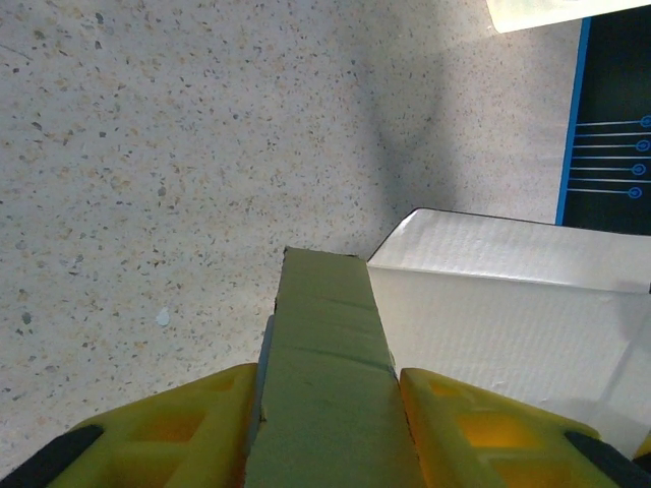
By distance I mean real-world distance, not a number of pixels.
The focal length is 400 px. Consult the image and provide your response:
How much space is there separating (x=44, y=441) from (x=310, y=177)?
0.21 metres

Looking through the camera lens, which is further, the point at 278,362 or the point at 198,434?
the point at 278,362

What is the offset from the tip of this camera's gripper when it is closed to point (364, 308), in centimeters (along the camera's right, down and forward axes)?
(1.0, -1.5, 2.3)

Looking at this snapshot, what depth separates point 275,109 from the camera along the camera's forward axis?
25.3cm

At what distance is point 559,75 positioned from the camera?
0.57m

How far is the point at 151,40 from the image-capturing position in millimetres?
196

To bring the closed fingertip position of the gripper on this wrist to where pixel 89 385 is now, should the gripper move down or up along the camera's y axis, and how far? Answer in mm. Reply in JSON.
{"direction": "down", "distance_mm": 39}

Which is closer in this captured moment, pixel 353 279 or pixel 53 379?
pixel 353 279

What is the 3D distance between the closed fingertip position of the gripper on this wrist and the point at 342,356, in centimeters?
0.8

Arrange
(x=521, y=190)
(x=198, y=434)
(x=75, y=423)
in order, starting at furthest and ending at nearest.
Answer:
(x=521, y=190) → (x=75, y=423) → (x=198, y=434)

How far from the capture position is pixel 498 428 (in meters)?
0.07

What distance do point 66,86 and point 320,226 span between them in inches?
6.86

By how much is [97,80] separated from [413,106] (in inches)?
9.92

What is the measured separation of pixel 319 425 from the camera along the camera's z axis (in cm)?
7.3

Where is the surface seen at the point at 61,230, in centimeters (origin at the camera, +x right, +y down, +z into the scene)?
(-12.3, -0.6, 18.3)

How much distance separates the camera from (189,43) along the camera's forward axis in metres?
0.21

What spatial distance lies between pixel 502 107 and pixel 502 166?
0.07 meters

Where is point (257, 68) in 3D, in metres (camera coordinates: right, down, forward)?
(-0.041, -0.106, 0.240)

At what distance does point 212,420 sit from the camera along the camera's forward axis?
6.6 cm

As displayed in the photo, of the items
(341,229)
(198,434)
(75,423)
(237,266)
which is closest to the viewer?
(198,434)

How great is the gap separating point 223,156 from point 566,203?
67.8cm

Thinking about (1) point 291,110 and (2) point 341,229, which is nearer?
(1) point 291,110

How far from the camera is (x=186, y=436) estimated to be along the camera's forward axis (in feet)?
0.23

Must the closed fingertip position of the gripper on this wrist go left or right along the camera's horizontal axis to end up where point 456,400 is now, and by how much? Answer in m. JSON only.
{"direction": "right", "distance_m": 0.023}

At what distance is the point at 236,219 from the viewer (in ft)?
0.81

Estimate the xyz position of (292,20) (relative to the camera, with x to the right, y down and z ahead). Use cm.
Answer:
(-2.1, -14.2, 25.1)

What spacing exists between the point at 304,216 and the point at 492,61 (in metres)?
0.31
